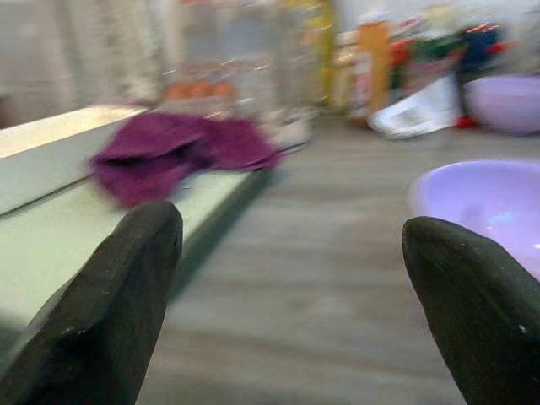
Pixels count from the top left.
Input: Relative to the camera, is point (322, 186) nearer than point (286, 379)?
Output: no
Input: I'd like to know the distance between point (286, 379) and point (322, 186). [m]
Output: 0.234 m
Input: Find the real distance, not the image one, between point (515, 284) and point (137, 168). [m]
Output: 0.305 m
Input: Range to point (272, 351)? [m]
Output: 0.197 m
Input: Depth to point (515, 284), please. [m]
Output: 0.062 m
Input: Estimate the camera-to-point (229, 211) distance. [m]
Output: 0.333 m
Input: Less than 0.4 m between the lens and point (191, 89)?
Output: no
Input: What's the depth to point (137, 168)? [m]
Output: 0.312 m
